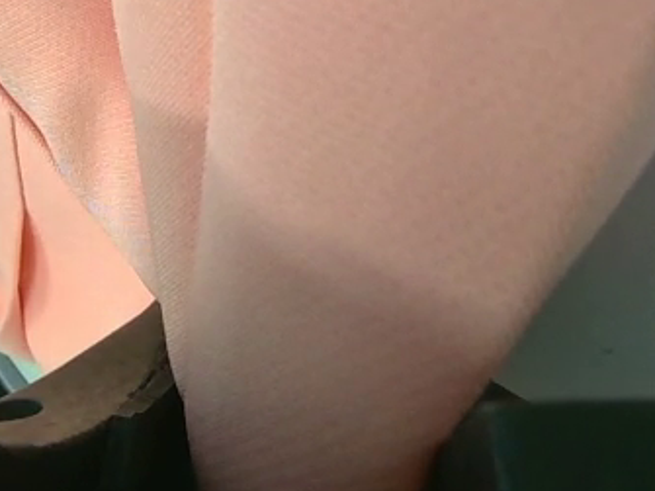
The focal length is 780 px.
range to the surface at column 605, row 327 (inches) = 4.4
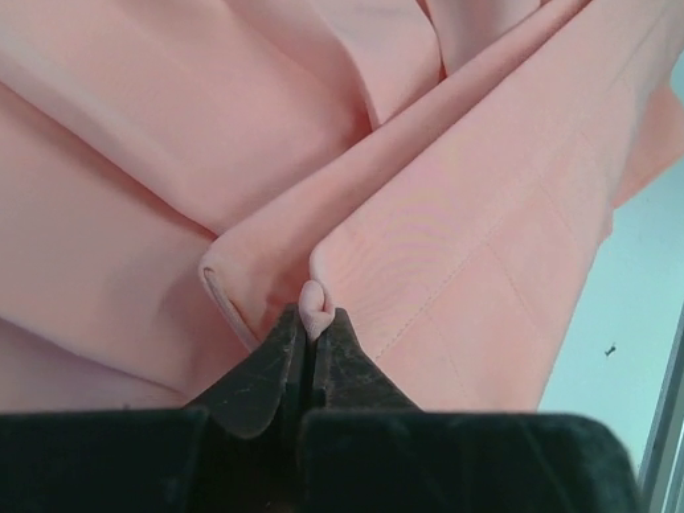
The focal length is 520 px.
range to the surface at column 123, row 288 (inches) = 7.8
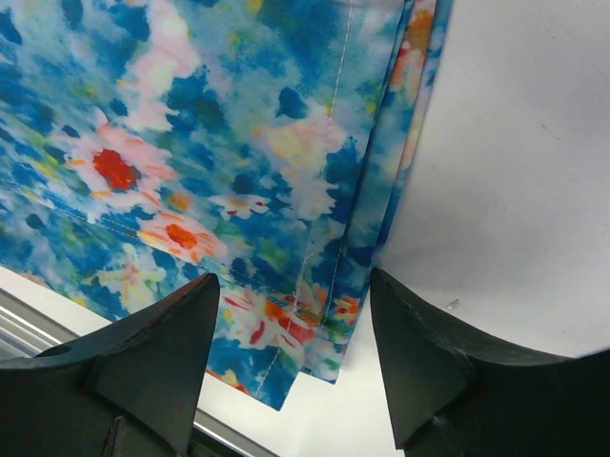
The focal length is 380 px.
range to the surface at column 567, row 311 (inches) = 5.2
